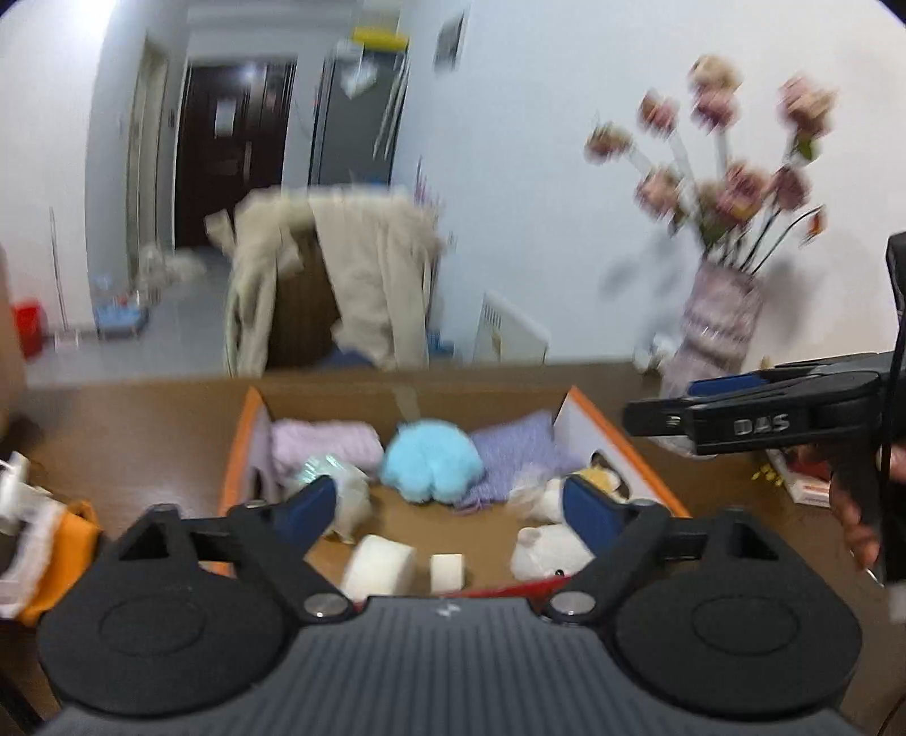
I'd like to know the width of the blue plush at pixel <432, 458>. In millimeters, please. Roughly 80 mm.
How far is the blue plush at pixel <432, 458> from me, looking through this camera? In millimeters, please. Roughly 362 mm.
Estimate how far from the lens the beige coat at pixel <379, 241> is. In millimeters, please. Roughly 981 mm.
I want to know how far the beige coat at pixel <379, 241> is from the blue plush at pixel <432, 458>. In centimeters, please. Roughly 75.4 cm.
